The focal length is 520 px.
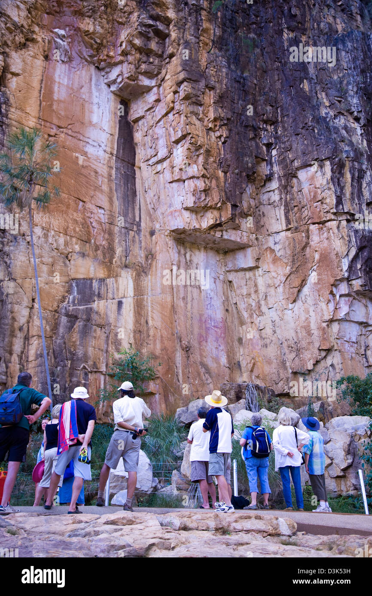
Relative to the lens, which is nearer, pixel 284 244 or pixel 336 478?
pixel 336 478

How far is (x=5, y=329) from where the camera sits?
54.0ft

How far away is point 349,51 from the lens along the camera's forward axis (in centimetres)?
2189

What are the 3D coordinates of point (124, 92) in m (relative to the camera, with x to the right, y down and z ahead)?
(-2.53, -8.48, 21.59)

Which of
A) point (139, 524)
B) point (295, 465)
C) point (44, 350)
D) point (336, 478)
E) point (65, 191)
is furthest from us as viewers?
point (65, 191)

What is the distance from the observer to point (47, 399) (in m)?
6.48

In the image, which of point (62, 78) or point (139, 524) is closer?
point (139, 524)

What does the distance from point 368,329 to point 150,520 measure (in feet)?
51.5

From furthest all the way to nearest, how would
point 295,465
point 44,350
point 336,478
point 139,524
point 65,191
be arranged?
1. point 65,191
2. point 44,350
3. point 336,478
4. point 295,465
5. point 139,524

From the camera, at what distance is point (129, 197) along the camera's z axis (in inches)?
819

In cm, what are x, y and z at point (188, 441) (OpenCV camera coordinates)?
(4, 223, 812)

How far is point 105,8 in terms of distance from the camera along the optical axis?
69.0 feet

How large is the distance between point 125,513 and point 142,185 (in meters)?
16.8

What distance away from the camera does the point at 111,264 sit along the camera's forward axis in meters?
19.3

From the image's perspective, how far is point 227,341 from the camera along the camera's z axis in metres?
20.7

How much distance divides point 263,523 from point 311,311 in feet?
47.5

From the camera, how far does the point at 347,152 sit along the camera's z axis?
1980cm

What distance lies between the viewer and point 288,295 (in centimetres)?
2000

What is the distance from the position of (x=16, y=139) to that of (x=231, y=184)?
7.99 m

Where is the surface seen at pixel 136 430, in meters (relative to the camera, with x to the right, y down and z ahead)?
(-0.69, 1.84, 7.25)

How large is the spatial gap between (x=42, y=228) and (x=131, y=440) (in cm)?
1237
